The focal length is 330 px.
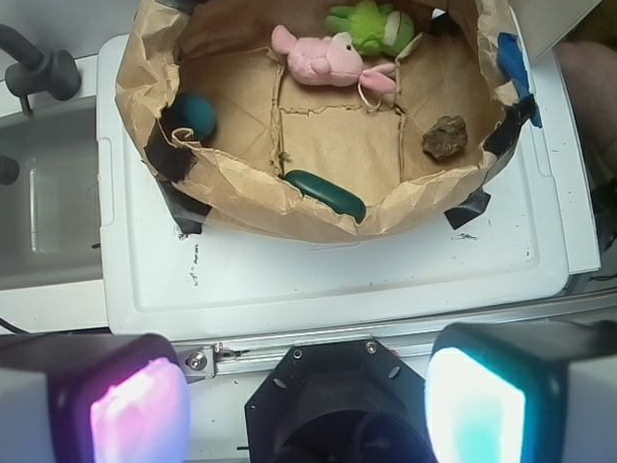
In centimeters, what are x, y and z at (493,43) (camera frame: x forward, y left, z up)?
(19.6, -11.3, 11.5)

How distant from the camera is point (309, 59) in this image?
26.8cm

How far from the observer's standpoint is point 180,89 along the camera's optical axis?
29.2 cm

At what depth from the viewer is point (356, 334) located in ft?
0.898

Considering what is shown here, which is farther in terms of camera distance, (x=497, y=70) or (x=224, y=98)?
(x=224, y=98)

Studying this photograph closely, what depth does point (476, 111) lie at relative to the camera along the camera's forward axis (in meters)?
0.287

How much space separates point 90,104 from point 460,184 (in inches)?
13.49

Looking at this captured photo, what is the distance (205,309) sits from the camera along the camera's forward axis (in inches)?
10.85

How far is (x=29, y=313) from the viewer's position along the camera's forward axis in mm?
286

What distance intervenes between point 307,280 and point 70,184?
0.257 m

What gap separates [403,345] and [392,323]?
0.020 m

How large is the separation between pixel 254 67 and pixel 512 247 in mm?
277

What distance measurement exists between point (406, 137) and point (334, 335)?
18.0cm

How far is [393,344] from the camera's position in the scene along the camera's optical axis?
0.273 meters

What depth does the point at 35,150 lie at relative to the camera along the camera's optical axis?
31.6cm

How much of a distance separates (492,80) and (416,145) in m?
0.090

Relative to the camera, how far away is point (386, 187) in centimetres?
28.6

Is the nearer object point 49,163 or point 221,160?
point 221,160

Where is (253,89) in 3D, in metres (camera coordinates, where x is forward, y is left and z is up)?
(0.294, 0.049, 0.127)

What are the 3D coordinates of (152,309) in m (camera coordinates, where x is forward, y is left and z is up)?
(0.275, 0.134, -0.067)
